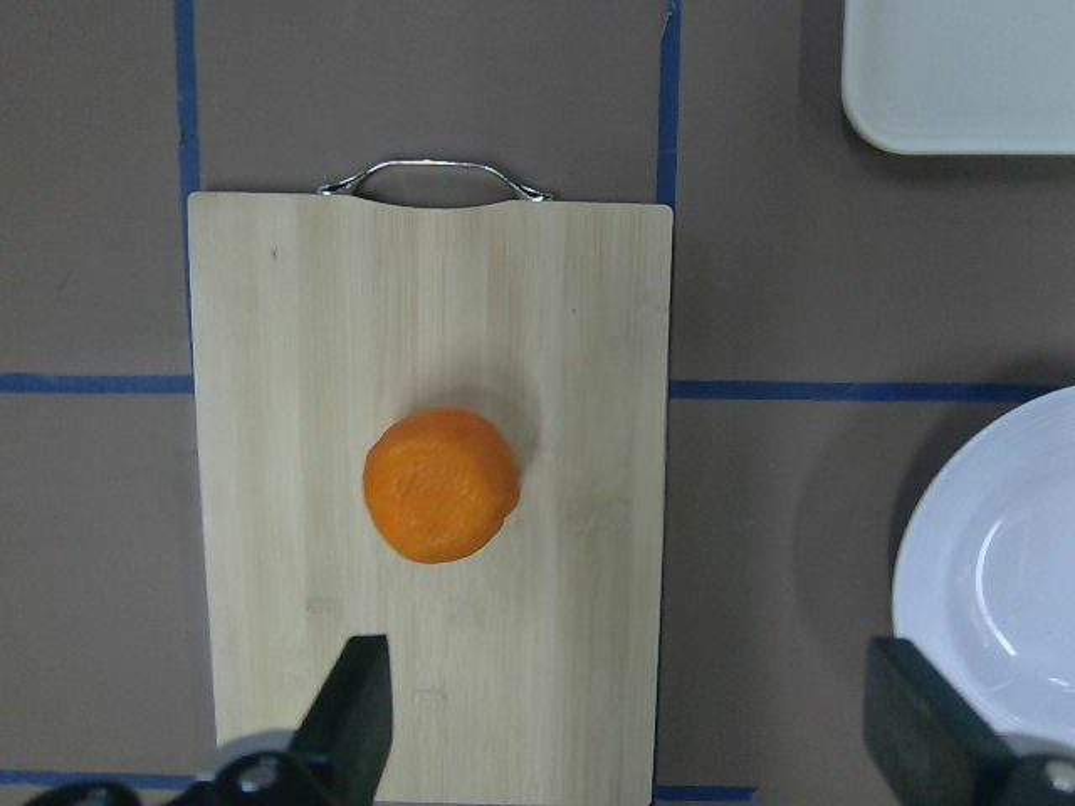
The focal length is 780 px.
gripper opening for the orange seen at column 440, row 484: 0.072 m
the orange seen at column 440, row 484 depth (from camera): 0.347 m
